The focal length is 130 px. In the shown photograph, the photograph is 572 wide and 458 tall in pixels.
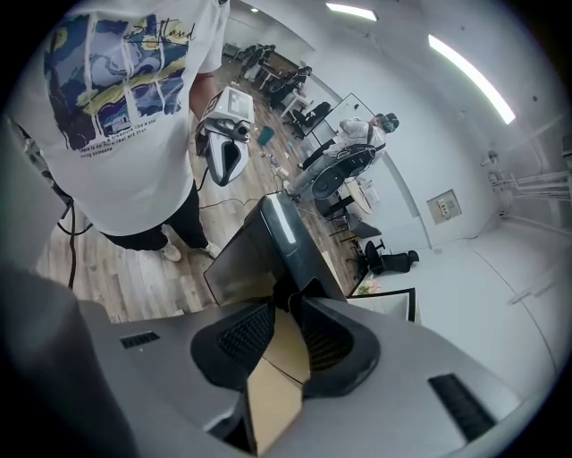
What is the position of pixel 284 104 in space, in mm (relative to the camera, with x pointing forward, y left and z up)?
(3371, 98, 3995)

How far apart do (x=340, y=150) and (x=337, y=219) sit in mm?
1580

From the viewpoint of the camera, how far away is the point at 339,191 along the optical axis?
3.17 metres

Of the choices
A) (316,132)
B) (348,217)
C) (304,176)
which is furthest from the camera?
(316,132)

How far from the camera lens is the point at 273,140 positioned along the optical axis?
8.082 feet

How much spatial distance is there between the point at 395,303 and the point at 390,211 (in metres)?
2.60

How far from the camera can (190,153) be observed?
1.28 metres

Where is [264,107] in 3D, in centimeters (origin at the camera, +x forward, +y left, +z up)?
(291.9, 61.9, 333.8)

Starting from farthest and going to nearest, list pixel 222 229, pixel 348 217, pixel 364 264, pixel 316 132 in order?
pixel 316 132
pixel 364 264
pixel 348 217
pixel 222 229

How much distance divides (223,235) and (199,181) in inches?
26.33

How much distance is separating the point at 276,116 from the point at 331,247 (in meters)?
3.65

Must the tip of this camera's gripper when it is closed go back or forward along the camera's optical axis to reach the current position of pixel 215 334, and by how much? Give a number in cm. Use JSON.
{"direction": "back", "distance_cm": 5.2}

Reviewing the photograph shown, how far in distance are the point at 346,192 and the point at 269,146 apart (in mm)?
2008

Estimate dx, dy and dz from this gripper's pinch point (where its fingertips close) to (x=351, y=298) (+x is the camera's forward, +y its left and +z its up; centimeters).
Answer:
(44.0, -29.8, -25.6)

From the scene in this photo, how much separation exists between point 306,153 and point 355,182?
1.55 m

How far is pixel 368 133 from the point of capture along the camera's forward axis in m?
1.18

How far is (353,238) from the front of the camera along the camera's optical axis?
2.46 metres

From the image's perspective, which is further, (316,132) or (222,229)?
(316,132)

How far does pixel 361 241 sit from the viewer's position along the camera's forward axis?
2.81 meters

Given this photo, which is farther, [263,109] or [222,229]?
[263,109]

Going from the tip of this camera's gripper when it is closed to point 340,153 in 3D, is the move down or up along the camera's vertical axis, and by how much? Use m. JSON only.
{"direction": "up", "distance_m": 0.915}

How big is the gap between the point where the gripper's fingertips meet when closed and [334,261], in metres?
2.27

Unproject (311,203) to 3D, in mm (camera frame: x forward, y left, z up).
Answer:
(2370, -423, 480)

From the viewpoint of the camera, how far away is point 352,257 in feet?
8.53

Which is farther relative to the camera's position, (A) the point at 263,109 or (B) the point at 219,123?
(A) the point at 263,109

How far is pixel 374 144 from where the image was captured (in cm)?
121.3

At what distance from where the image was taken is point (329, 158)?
1.46 m
